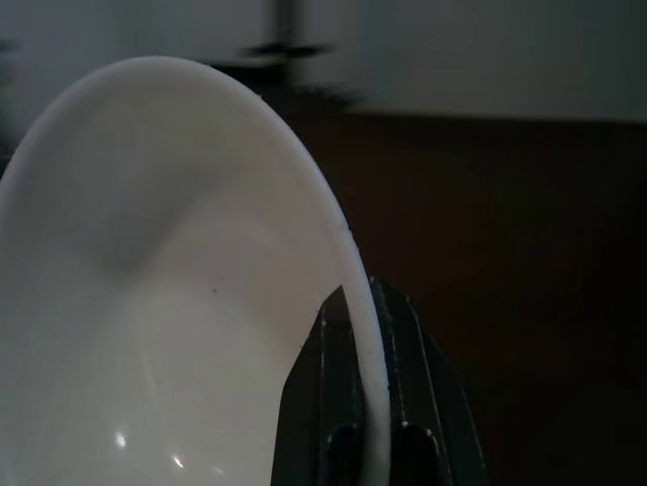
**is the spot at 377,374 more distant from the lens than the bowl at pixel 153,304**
No.

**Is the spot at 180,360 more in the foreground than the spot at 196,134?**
No.

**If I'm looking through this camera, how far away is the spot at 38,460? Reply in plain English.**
137 mm or so.

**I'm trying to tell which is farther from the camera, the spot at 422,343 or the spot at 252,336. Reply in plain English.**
The spot at 252,336 is the farther one.

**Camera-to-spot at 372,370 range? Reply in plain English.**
I'd say 69 mm.

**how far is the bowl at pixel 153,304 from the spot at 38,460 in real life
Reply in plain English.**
Around 62 mm.

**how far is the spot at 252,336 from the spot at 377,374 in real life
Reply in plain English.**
I get 63 mm.

